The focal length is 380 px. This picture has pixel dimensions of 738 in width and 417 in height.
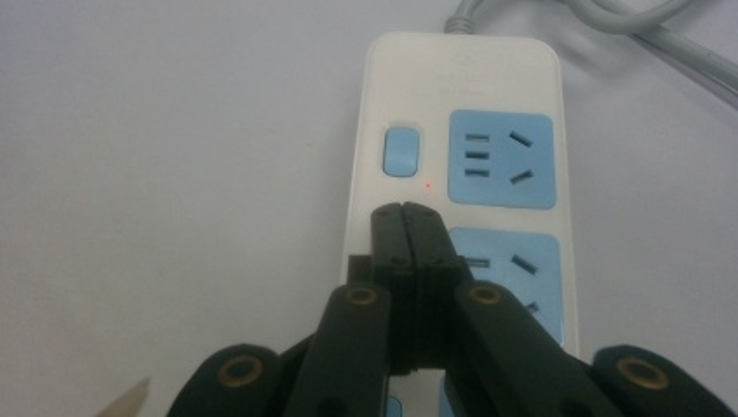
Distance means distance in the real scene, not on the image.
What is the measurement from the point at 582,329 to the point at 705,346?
0.04 meters

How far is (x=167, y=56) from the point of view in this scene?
179 millimetres

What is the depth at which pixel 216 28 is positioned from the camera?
0.18 metres

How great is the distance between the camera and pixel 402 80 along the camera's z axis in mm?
135

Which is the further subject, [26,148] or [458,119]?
[26,148]

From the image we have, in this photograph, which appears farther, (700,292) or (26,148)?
(26,148)

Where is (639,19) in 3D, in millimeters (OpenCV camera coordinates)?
(111, -77, 154)

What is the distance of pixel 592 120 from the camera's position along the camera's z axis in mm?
159

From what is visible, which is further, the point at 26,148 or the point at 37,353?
the point at 26,148

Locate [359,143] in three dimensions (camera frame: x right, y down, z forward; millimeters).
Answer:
(-3, -22, 130)

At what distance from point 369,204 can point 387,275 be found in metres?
0.05

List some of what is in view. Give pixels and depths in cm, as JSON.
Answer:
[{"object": "blue switch", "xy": [401, 152], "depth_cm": 12.7}]

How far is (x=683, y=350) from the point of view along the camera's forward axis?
13.1 centimetres

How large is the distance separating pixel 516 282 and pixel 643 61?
0.13m

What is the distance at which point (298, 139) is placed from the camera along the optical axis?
163 millimetres

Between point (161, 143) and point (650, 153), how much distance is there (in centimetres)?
20.7

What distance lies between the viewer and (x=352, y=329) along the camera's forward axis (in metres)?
0.06

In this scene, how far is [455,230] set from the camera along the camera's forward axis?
0.12 m
